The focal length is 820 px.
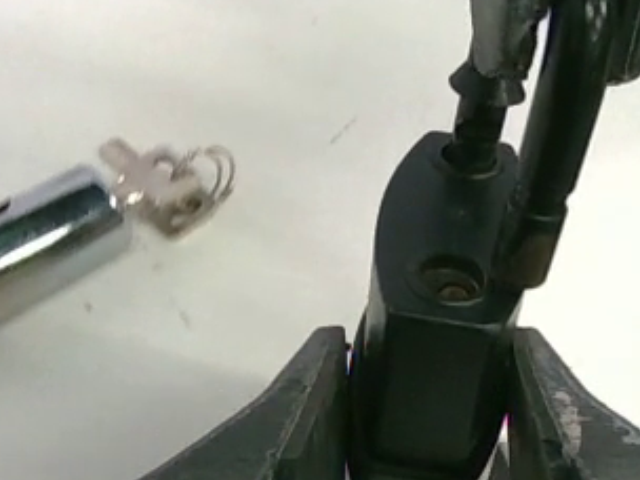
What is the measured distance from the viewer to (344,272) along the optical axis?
238 mm

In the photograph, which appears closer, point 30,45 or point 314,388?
point 314,388

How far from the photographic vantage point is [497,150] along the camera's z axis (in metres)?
0.129

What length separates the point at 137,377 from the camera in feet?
0.703

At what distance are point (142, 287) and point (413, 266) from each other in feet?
0.423

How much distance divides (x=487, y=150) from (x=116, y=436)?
12.5cm

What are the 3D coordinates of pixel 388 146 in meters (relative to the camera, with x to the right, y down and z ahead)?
(0.023, -0.031, 0.269)

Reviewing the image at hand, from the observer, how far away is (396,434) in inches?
4.83

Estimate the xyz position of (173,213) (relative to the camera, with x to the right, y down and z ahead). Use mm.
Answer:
(-40, -7, 241)

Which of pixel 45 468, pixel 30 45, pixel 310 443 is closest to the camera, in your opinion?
pixel 310 443

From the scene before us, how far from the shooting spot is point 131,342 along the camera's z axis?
22.1 cm

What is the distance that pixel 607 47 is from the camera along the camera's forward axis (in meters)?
0.095

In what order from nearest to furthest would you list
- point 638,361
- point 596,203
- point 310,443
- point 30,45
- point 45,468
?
point 310,443 → point 45,468 → point 638,361 → point 596,203 → point 30,45

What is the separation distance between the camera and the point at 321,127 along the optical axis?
0.271 m

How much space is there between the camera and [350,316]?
0.229 metres

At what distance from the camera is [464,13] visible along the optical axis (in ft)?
1.025

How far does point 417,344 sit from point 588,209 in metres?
0.164

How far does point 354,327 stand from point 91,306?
6.9 centimetres

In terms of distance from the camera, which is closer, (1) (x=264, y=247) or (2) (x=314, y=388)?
(2) (x=314, y=388)

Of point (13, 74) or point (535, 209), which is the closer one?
point (535, 209)

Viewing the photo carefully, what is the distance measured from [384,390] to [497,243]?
27mm

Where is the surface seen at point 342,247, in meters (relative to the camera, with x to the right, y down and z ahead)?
(0.007, 0.002, 0.243)

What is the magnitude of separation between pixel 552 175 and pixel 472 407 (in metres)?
0.032
